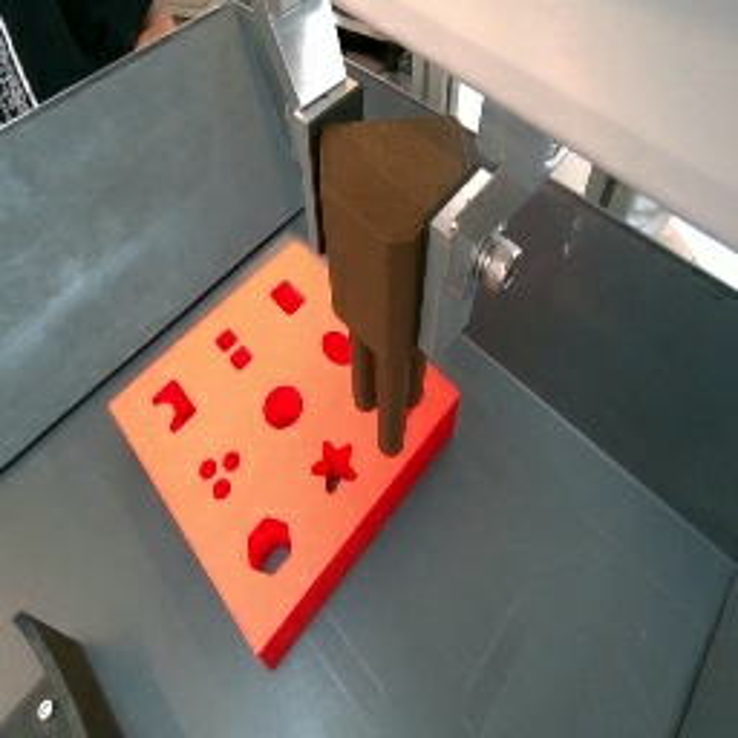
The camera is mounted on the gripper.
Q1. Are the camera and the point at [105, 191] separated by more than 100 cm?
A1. No.

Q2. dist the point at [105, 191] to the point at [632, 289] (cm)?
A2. About 51.5 cm.

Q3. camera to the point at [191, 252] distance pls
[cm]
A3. Its depth is about 52.2 cm.

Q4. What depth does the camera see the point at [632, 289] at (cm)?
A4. Its depth is about 34.0 cm.

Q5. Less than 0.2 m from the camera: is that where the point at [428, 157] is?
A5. Yes.

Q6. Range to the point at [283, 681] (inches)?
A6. It's about 13.6 in away.

